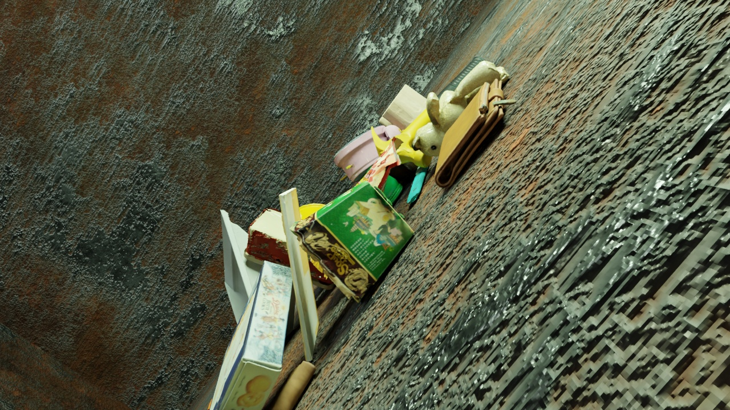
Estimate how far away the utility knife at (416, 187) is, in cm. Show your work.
Edge pixels: (423, 167), (410, 203)
Physical span across the view: about 5.6 cm
Span in pixels = sqrt((423 - 410)^2 + (203 - 167)^2) = 38 px
Focal length: about 520 px
Depth = focal length * physical span / span in pixels = 520 * 5.6 / 38 = 76.6 cm
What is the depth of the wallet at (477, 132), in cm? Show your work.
Edge pixels: (502, 88), (434, 178)
Physical span across the view: about 13.0 cm
Span in pixels = sqrt((502 - 434)^2 + (178 - 88)^2) = 113 px
Depth = focal length * physical span / span in pixels = 520 * 13.0 / 113 = 59.8 cm
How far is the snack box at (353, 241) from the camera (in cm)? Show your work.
Edge pixels: (297, 222), (363, 296)
Physical span across the view: about 11.6 cm
Span in pixels = sqrt((363 - 297)^2 + (296 - 222)^2) = 99 px
Depth = focal length * physical span / span in pixels = 520 * 11.6 / 99 = 60.9 cm
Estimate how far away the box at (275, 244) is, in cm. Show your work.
Edge pixels: (245, 248), (333, 284)
Physical span across the view: about 16.3 cm
Span in pixels = sqrt((333 - 245)^2 + (284 - 248)^2) = 95 px
Depth = focal length * physical span / span in pixels = 520 * 16.3 / 95 = 89.2 cm
